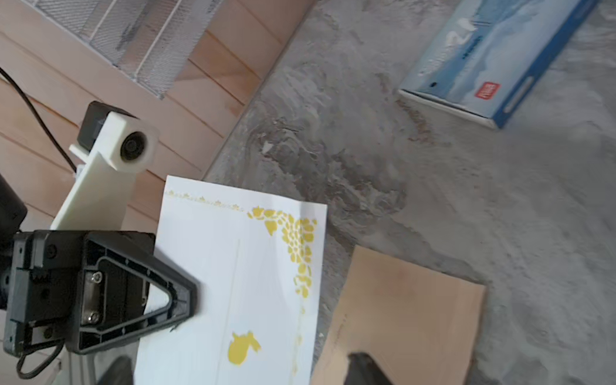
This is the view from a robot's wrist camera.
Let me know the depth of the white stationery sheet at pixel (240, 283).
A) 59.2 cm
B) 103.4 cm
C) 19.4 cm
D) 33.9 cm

C

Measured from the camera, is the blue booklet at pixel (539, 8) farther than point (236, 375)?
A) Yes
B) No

A

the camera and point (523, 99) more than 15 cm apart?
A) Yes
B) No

A

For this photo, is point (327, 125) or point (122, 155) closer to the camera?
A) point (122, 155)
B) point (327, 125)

A

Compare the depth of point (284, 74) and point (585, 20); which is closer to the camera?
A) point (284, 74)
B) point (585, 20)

B

